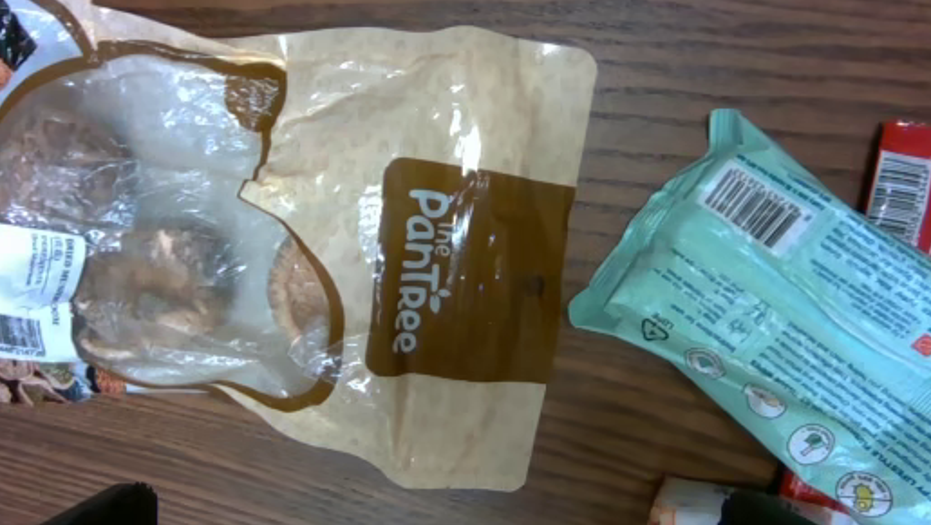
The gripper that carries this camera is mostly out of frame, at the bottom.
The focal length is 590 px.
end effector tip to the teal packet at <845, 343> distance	14 centimetres
